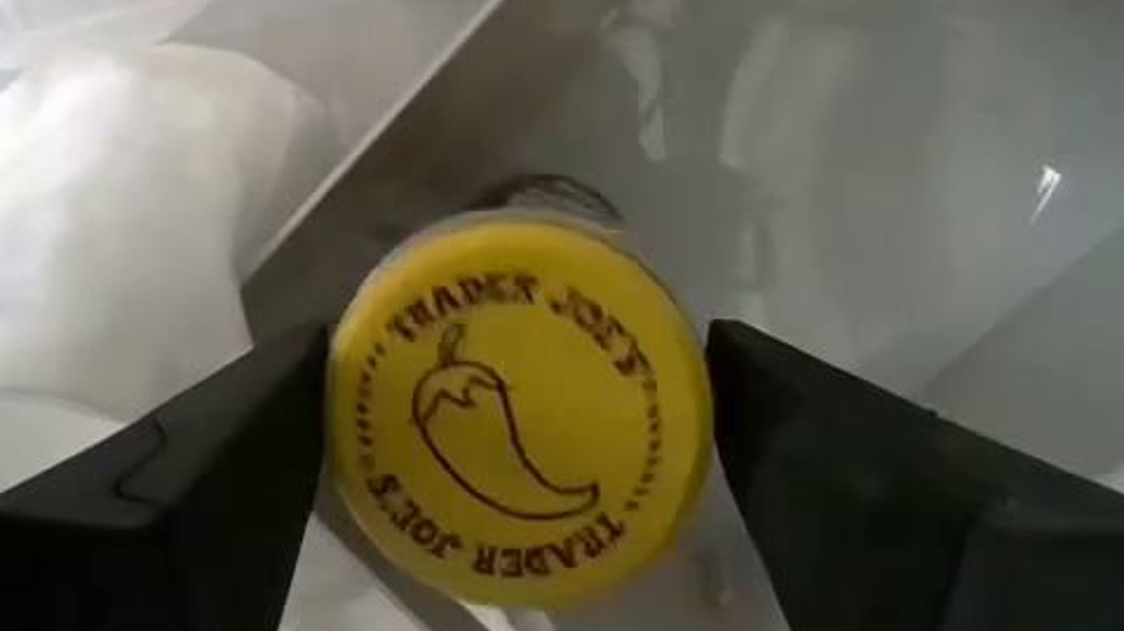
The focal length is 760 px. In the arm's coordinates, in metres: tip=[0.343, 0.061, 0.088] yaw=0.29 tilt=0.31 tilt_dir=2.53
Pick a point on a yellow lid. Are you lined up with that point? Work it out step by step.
Yellow lid: pixel (517, 402)
Where the gripper would land: (526, 359)
Gap right in the image: about 0.002 m
Gap up in the image: about 0.002 m
Image right, in the arm's axes = (cos(yaw), sin(yaw)) = (cos(0.29), sin(0.29)) = (0.958, 0.286)
Image up, in the arm's axes = (-sin(yaw), cos(yaw)) = (-0.286, 0.958)
Move = gap right * image right + gap up * image up = 0.002 * (0.958, 0.286) + 0.002 * (-0.286, 0.958) = (0.001, 0.002) m
New position = tip + move = (0.343, 0.061) + (0.001, 0.002) = (0.344, 0.063) m
Distance to move = sqrt(0.001^2 + 0.002^2) = 0.002 m
Lined up (within 0.02 m)? 0.002 < 0.02, so yes
